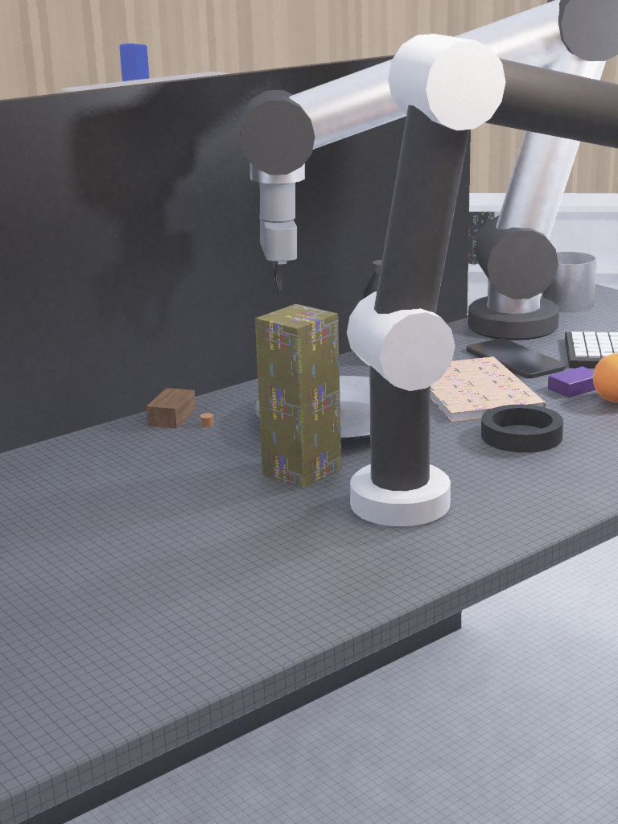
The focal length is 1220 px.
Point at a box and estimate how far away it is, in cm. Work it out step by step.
Position in the image: (298, 393)
Edge pixels: (296, 304), (300, 487)
Size in pixels = √((300 − 296)² + (487 − 304)²) = 183 px
Physical size ≈ 21.4 cm
Distance = focal length × physical size / size in pixels = 1220 × 21.4 / 183 = 142.7 cm
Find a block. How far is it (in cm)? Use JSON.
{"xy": [170, 408], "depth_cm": 160.2}
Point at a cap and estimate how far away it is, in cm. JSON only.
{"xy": [207, 420], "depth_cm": 160.8}
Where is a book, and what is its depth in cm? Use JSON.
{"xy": [479, 389], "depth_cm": 167.2}
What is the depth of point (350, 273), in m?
2.258
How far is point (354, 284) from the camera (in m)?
2.272
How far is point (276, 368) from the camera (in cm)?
139.5
